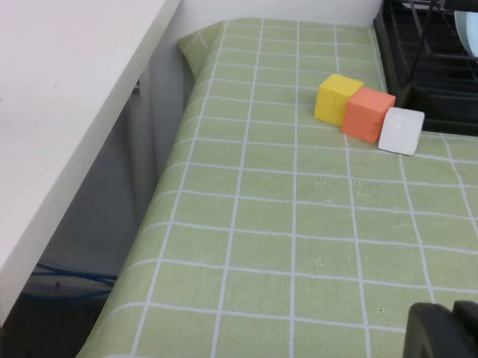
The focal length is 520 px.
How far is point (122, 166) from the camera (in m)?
0.86
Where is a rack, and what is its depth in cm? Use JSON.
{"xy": [429, 80], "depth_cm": 54.7}
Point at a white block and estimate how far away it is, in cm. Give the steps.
Position in the image: (401, 129)
Endpoints: (395, 152), (406, 110)
Apparent size = sqrt((406 - 395)^2 + (152 - 110)^2) = 43 px
Actual size: about 3.9 cm
Depth = focal length * actual size / apparent size = 520 * 3.9 / 43 = 47.2 cm
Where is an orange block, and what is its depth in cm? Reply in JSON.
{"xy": [367, 113], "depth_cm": 49.2}
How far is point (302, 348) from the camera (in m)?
0.33
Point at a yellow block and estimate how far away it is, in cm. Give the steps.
Position in the image: (337, 96)
Endpoints: (322, 121), (346, 76)
Apparent size = sqrt((346 - 322)^2 + (121 - 76)^2) = 51 px
Actual size: about 4.9 cm
Depth = focal length * actual size / apparent size = 520 * 4.9 / 51 = 50.0 cm
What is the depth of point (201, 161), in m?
0.47
